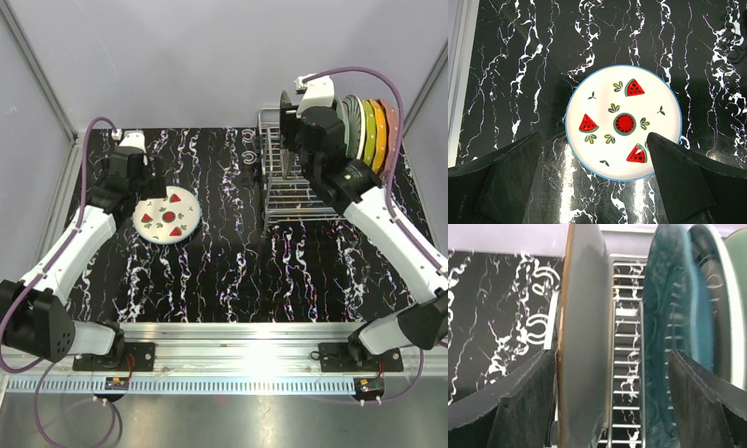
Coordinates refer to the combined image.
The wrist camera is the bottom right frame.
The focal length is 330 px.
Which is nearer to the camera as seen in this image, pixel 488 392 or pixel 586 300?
pixel 488 392

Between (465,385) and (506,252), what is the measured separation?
0.274m

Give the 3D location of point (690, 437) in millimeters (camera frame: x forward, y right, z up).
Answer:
(108, 31, -34)

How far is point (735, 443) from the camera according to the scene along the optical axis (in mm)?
69

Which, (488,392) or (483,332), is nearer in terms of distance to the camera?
(488,392)

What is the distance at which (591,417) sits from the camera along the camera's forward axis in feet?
0.632

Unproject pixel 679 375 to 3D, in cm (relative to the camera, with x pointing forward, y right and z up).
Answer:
(12.4, 3.1, -1.5)

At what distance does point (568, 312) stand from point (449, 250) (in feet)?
1.930

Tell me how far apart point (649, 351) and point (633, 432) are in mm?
248

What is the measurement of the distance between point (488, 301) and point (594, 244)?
444 millimetres

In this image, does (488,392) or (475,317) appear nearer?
(488,392)

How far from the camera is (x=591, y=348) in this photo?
182 mm

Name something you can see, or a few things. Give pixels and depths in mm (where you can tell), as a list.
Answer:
- dark grey plate [583,345]: 171 mm
- teal plate [665,362]

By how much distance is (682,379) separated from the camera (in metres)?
0.119

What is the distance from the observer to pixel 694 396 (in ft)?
0.337

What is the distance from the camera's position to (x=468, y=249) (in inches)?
25.51

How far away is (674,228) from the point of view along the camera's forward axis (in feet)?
0.671

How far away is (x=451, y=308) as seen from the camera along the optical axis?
23.17 inches
